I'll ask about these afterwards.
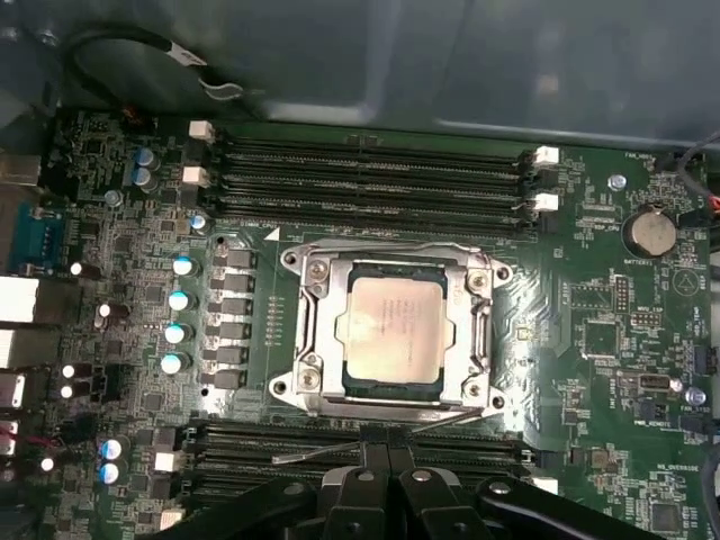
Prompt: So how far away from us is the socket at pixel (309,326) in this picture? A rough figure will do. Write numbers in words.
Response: nineteen centimetres

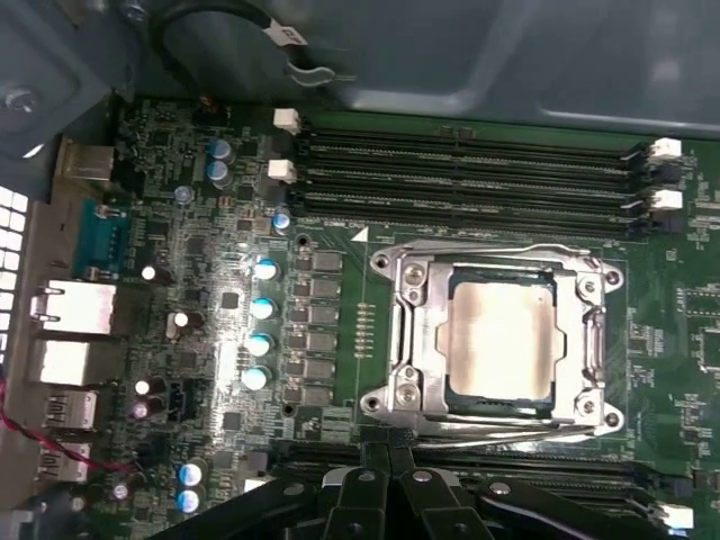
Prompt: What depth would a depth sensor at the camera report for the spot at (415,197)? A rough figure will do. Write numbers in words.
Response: eighteen centimetres

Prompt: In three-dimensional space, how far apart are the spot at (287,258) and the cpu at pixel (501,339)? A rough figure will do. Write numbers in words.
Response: nine centimetres

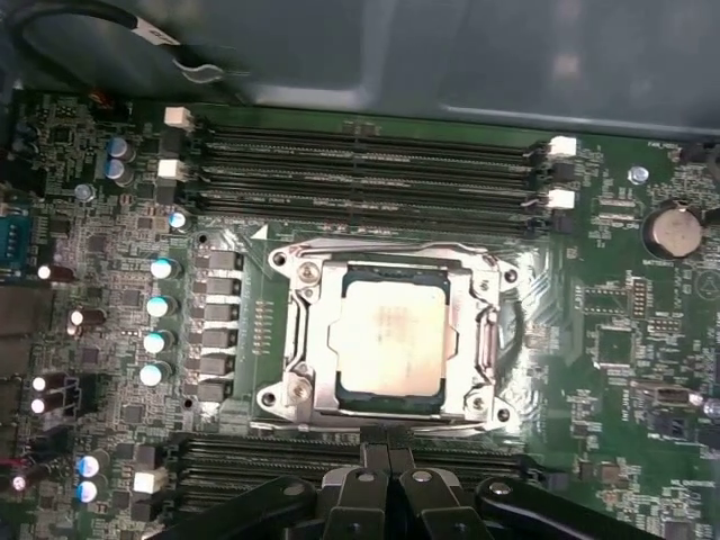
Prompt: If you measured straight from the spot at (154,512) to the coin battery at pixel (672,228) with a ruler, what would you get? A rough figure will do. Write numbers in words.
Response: twenty-three centimetres

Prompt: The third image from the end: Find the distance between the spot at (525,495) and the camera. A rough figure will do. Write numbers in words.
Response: eleven centimetres

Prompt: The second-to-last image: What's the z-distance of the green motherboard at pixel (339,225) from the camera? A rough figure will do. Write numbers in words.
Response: eighteen centimetres

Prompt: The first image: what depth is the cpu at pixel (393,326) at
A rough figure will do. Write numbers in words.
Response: nineteen centimetres

